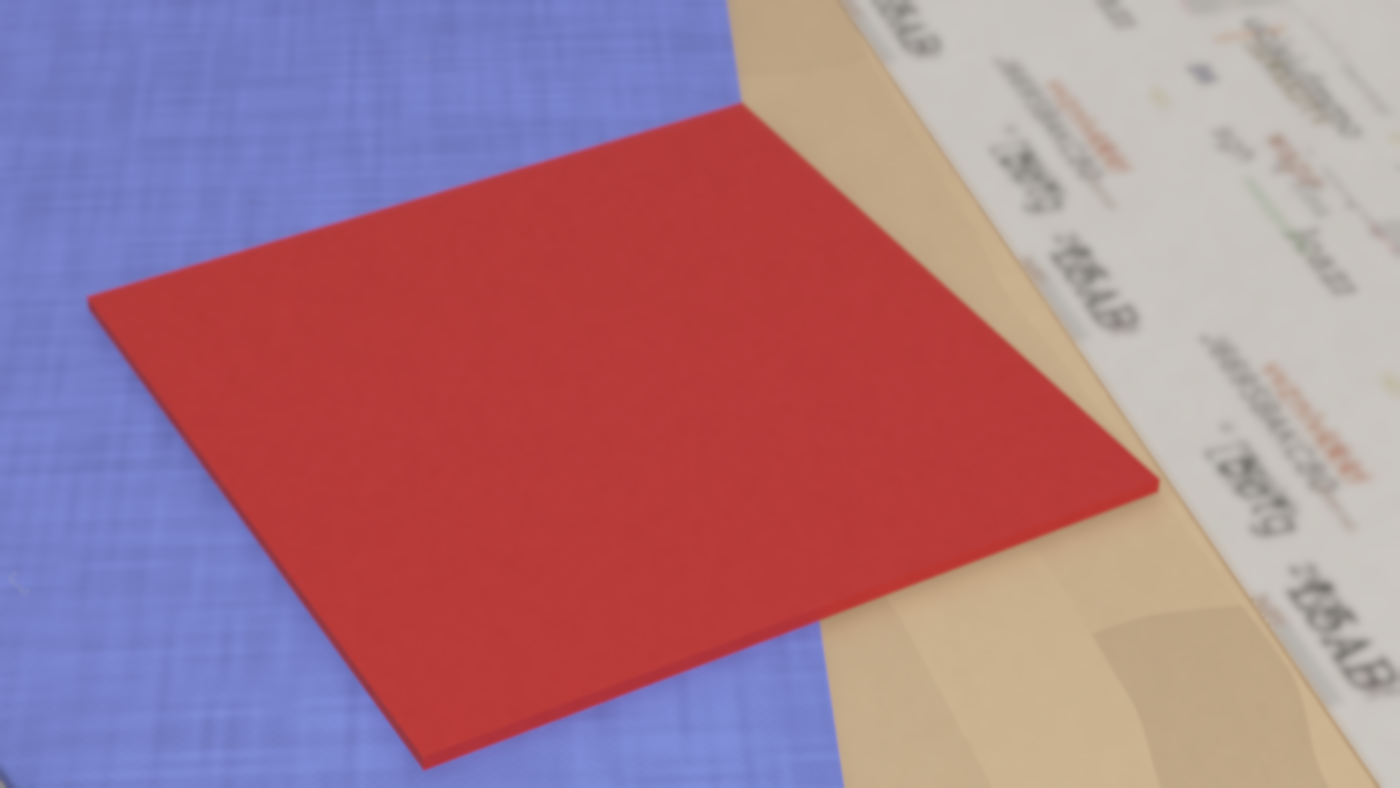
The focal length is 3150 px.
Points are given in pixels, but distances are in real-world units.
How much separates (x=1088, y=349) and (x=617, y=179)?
1220 millimetres

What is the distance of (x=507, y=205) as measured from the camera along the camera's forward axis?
17.42 inches

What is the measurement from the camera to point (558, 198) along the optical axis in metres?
0.444

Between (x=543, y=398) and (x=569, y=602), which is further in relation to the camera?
(x=543, y=398)

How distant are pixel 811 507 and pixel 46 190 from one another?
0.129 meters

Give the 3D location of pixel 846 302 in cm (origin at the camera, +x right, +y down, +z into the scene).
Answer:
(2.0, -1.2, 42.5)

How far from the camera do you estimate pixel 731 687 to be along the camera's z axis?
1.201 feet

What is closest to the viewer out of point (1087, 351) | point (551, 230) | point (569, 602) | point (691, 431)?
point (569, 602)

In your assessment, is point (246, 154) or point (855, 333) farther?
point (246, 154)

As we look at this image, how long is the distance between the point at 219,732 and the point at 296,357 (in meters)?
0.069

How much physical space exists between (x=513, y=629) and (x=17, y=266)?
0.105m

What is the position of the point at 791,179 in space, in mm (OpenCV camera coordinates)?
(13, -31, 449)

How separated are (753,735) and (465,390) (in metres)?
0.072

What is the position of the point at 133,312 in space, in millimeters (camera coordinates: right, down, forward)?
(-76, -11, 421)

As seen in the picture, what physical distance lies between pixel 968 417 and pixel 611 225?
0.064 meters

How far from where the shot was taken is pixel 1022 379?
1.349ft

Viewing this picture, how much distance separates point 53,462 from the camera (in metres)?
0.398

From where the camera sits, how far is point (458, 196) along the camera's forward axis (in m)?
0.444

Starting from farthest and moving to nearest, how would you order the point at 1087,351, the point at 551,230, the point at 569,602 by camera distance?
the point at 1087,351, the point at 551,230, the point at 569,602

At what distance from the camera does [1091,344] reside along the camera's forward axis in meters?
1.653

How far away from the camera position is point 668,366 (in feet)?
1.353

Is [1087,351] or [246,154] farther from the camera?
[1087,351]

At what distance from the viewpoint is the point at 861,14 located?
1925 millimetres
